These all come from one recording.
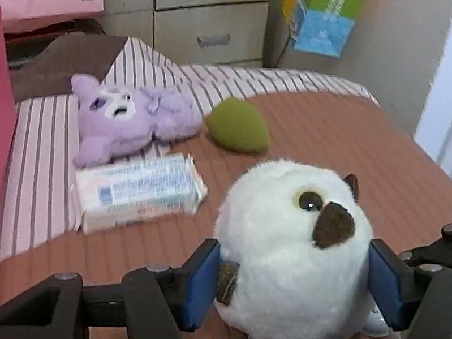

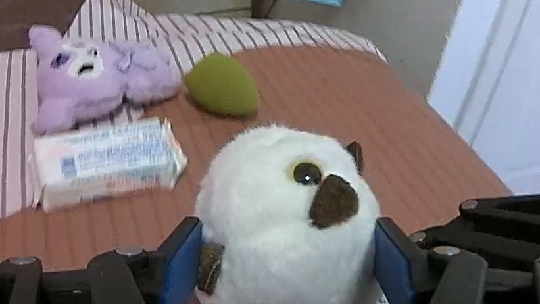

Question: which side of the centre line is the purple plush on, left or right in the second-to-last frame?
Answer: left

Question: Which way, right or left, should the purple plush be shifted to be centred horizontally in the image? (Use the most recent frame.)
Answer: right

